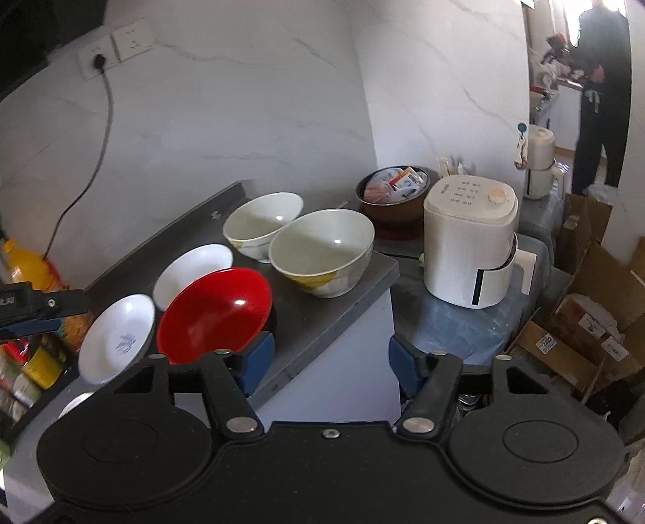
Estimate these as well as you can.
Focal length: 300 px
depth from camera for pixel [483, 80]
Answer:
~61.2 cm.
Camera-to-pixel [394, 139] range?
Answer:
~97.5 cm.
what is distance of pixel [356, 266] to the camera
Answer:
~38.4 cm.
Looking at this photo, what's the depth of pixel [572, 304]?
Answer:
~53.4 cm.
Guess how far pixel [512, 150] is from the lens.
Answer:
~68.1 cm.
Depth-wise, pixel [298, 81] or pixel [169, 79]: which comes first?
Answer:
Pixel [169, 79].
